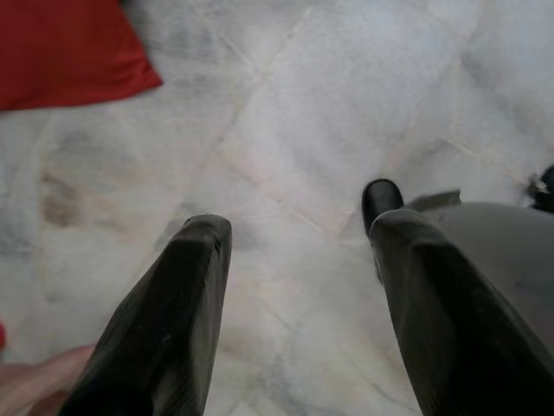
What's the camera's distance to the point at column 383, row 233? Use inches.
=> approx. 3.8 inches
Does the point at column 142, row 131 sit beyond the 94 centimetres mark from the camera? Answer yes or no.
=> no
